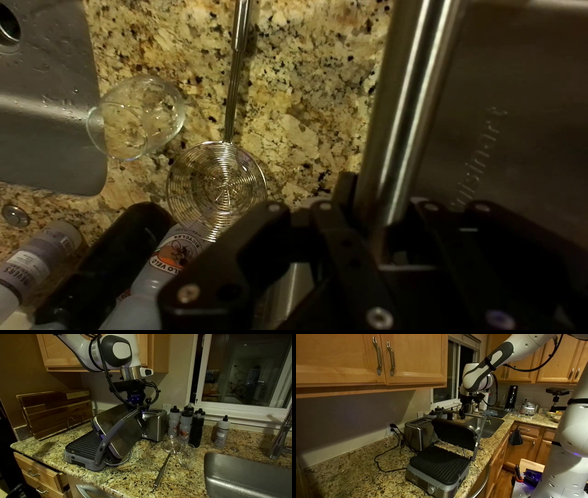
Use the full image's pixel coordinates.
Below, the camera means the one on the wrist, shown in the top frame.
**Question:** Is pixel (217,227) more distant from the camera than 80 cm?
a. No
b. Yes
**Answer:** a

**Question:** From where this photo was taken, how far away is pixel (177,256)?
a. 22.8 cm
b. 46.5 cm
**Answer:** b

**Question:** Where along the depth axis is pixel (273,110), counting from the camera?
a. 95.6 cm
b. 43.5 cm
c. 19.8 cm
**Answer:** b

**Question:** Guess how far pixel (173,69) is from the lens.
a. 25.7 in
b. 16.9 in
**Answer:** b

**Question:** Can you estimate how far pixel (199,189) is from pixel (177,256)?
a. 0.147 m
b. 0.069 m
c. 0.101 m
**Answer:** c

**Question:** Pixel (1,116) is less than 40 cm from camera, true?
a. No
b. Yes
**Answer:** a

